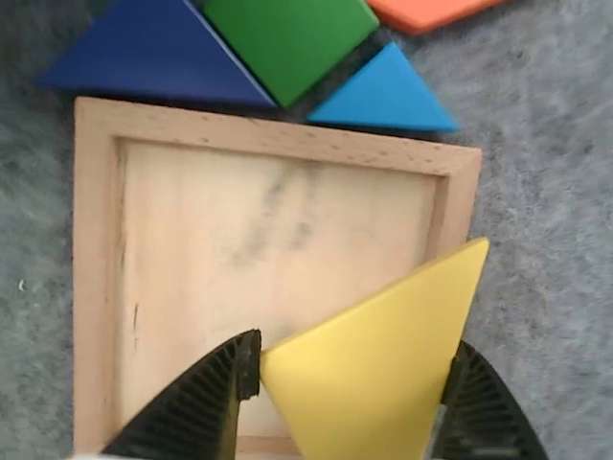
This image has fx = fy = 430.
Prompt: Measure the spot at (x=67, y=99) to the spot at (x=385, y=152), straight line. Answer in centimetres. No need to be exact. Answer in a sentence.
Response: That's roughly 9 centimetres.

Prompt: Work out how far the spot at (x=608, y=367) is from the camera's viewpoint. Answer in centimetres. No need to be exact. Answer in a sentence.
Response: I'd say 20 centimetres.

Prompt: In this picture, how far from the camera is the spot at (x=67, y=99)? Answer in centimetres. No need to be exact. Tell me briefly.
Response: 12 centimetres or so.

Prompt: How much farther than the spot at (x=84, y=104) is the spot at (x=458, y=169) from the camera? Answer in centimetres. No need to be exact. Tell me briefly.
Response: by 2 centimetres

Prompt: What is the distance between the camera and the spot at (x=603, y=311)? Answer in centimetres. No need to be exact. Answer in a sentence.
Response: The spot at (x=603, y=311) sits about 18 centimetres away.

